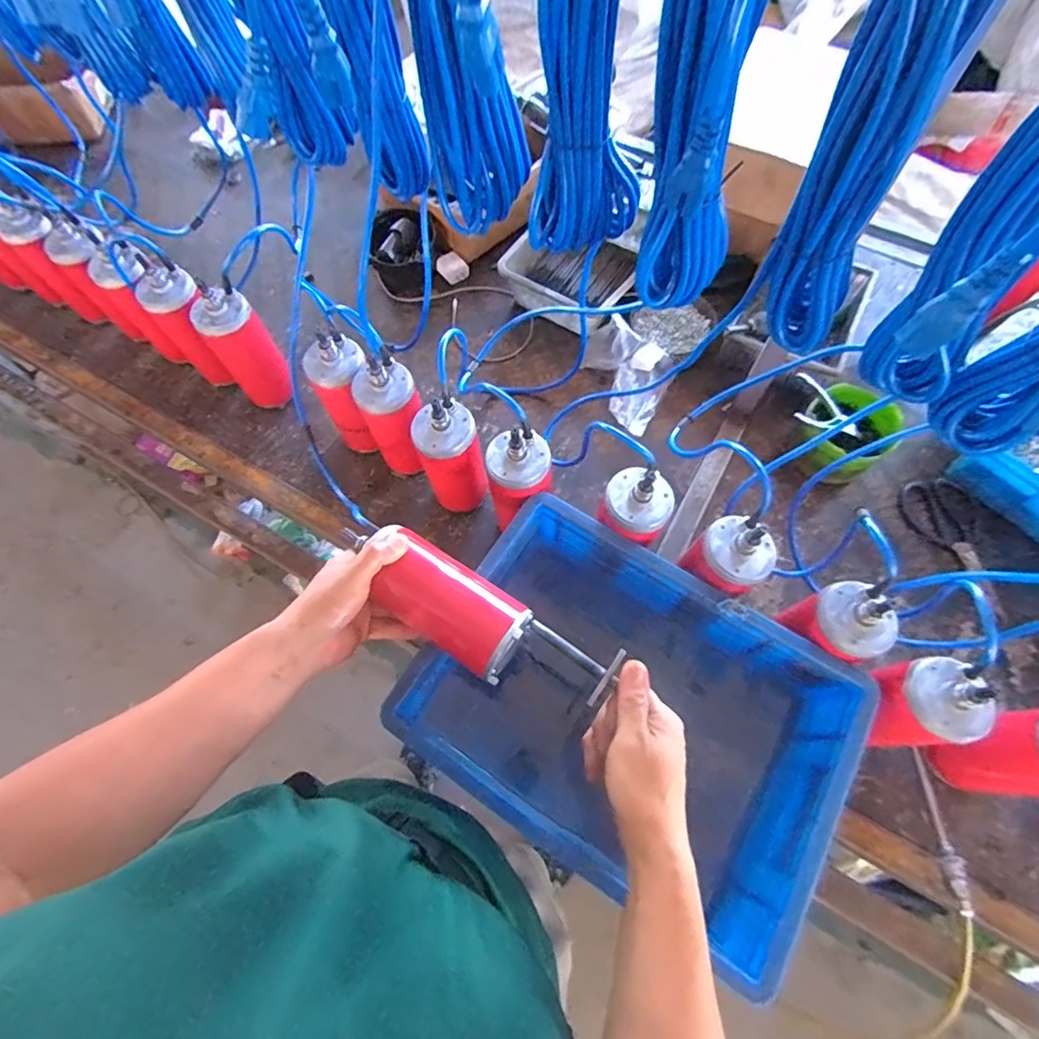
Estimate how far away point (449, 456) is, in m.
0.634
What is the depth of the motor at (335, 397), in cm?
71.1
